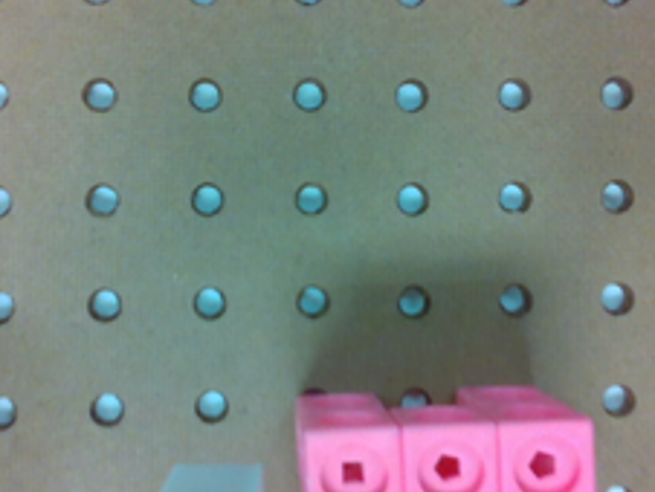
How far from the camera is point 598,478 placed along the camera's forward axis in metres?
0.223

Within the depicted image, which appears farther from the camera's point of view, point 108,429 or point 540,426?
point 108,429

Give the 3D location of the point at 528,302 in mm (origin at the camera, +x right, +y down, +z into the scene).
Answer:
(50, 14, 221)

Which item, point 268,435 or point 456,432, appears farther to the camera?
point 268,435

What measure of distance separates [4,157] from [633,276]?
156mm

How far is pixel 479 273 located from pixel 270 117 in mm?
64

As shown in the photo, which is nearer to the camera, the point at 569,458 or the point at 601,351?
the point at 569,458

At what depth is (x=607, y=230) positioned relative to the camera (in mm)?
222

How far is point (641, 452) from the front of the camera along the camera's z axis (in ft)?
0.733

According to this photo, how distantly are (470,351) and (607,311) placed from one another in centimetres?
3.6

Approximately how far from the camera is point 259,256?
0.216 metres

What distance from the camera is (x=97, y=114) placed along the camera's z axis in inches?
8.40

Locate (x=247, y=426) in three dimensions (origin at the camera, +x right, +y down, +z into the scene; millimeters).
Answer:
(-19, 44, 216)

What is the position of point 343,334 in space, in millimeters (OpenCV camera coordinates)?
(4, 22, 217)

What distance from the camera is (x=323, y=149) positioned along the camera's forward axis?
0.217 m

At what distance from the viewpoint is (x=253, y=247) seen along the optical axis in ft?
0.708

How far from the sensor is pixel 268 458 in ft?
0.711

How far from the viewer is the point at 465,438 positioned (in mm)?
180

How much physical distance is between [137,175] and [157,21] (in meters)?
0.037

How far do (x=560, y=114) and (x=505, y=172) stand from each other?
0.020 metres
